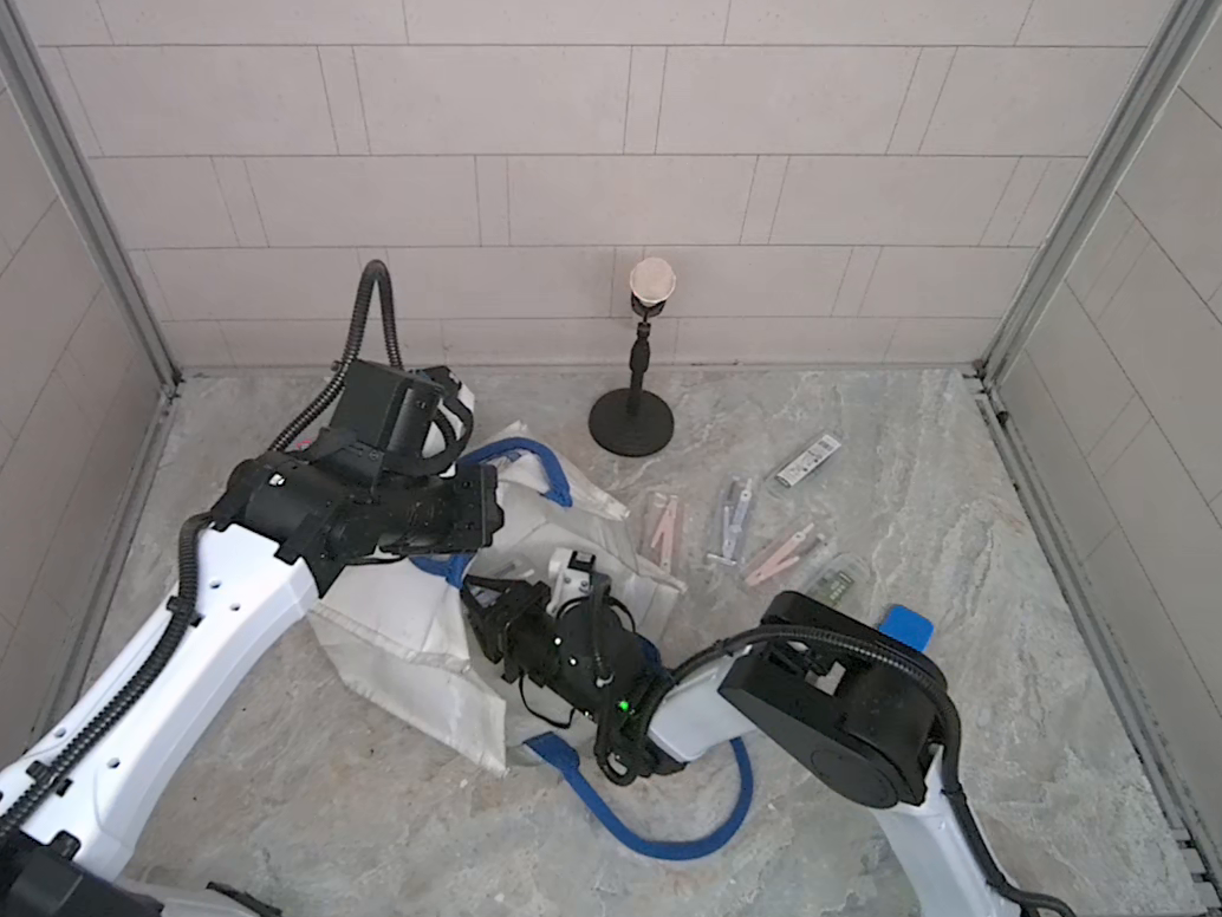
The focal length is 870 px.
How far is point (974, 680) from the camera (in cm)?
93.0
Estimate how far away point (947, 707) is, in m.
0.520
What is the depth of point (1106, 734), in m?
0.892
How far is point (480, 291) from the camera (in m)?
1.153
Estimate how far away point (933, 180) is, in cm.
103.3
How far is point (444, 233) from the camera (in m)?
1.103
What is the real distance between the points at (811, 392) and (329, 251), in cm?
67.5
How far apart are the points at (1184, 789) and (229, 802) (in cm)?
96.9
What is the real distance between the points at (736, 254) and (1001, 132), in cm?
32.2
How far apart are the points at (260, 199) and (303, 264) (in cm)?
10.4
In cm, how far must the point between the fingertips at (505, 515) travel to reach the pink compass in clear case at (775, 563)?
40.5
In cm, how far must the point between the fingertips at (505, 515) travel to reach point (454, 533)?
10.1
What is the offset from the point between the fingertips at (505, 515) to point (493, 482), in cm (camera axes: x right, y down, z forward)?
-0.5, -3.3, -9.5
